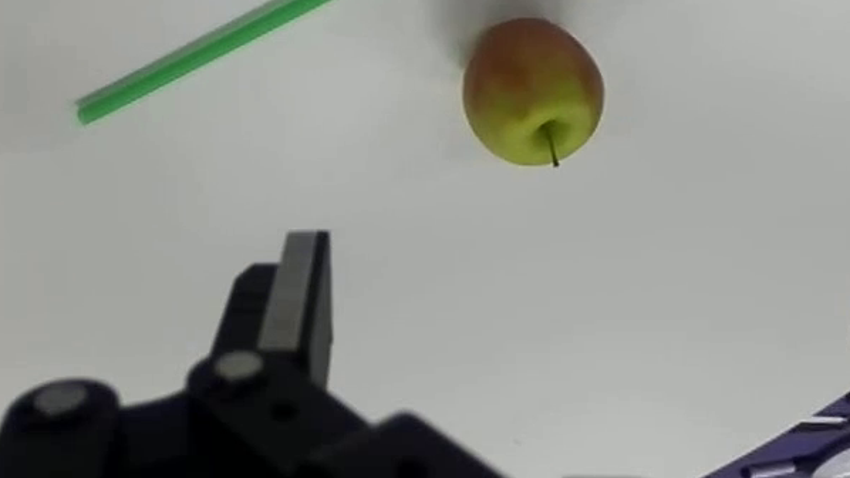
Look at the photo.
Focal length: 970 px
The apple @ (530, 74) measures 2.5 in across.
